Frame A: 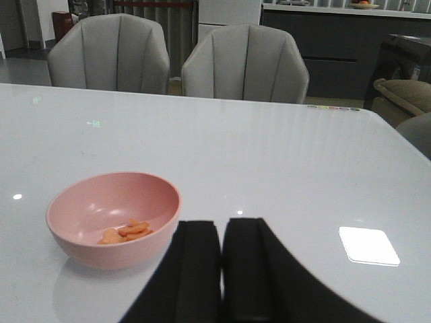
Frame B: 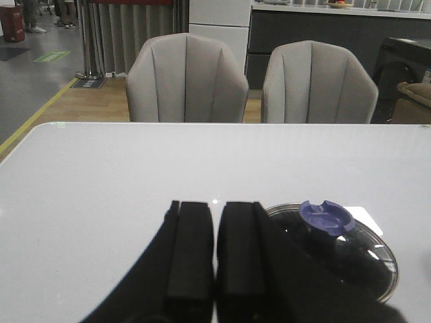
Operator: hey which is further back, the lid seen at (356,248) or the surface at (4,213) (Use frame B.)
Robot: the surface at (4,213)
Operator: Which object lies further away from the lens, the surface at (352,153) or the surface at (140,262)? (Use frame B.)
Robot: the surface at (352,153)
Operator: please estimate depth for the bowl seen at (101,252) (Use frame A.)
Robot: 28.8cm
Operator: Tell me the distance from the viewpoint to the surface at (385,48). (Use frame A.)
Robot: 201.1cm
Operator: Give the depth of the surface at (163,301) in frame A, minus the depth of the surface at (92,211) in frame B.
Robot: -49.1cm
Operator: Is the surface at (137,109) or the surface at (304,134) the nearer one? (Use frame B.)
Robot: the surface at (304,134)
